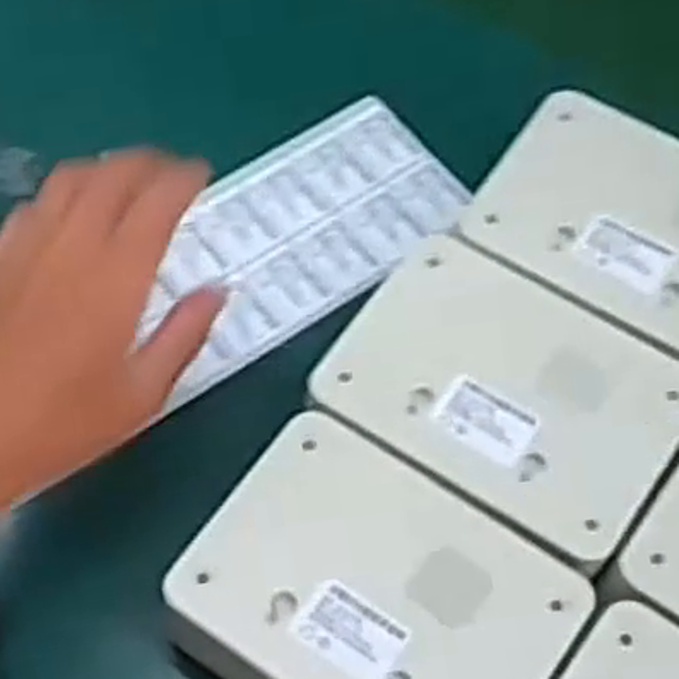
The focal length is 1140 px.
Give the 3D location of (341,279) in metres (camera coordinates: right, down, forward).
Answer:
(0.000, -0.028, 0.564)

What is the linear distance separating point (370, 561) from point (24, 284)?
16.6cm

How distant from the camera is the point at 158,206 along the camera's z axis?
44.5cm

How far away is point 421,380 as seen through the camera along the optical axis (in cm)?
47.8

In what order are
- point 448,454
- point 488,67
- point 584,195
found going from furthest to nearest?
point 488,67, point 584,195, point 448,454

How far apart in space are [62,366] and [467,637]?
18.2 cm

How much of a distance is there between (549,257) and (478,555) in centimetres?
14.6

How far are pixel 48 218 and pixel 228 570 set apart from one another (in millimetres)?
152

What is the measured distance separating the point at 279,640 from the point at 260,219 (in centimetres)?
23.6

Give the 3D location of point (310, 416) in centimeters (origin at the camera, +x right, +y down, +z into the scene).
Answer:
(-1.2, 3.2, 46.6)

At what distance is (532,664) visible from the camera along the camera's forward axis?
1.373ft

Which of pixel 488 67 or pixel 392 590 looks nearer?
pixel 392 590

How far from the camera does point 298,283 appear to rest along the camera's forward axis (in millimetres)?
560

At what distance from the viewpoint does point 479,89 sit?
716 millimetres

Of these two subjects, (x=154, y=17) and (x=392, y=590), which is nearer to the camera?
(x=392, y=590)

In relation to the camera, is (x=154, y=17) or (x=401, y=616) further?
(x=154, y=17)

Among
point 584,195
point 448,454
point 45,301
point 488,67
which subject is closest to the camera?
point 45,301

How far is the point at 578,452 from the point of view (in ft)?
1.521

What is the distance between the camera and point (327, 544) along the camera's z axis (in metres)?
0.437

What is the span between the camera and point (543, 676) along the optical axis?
0.417 meters

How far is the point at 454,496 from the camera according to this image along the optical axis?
1.476 feet

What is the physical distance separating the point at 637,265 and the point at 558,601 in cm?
16.0

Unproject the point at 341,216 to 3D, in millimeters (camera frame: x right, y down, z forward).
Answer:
(0, -60, 584)
